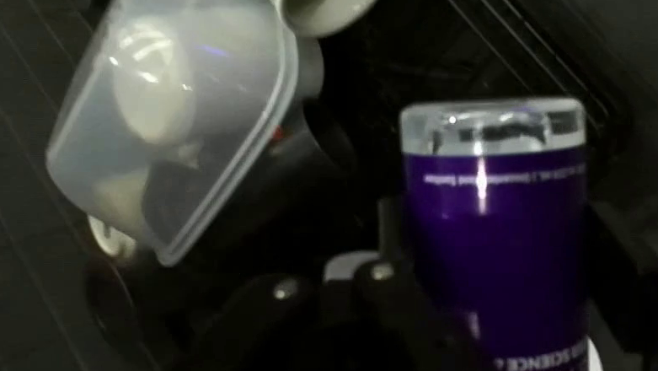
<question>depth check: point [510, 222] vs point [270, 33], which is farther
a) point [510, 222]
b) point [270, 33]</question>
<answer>b</answer>
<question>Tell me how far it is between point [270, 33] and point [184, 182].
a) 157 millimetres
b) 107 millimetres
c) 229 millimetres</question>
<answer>b</answer>
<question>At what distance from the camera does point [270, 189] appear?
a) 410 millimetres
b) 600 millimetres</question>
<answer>a</answer>
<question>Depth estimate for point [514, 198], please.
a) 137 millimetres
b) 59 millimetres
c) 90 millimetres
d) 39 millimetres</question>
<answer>a</answer>
